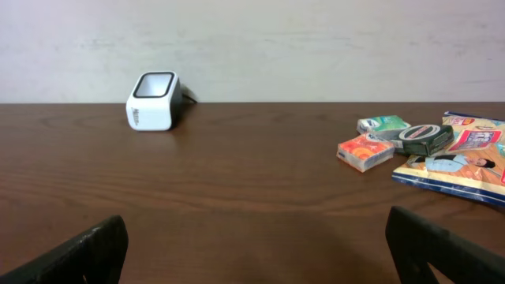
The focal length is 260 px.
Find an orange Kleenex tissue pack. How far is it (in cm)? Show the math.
Position in the image: (367, 150)
Opposite edges: (344, 160), (389, 142)
Apparent size = sqrt((389 - 344)**2 + (160 - 142)**2) = 48 px
Real size ~ 7.6 cm
Depth = focal length * real size / apparent size = 260 * 7.6 / 48 = 41.2 cm
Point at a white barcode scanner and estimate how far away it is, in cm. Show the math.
Position in the image: (155, 99)
Opposite edges: (127, 100), (181, 100)
Apparent size = 181 - 127 = 54 px
Real size ~ 10.7 cm
Depth = focal length * real size / apparent size = 260 * 10.7 / 54 = 51.5 cm
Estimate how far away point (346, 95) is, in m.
0.594
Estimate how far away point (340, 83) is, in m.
0.581
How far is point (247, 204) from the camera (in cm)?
33.4
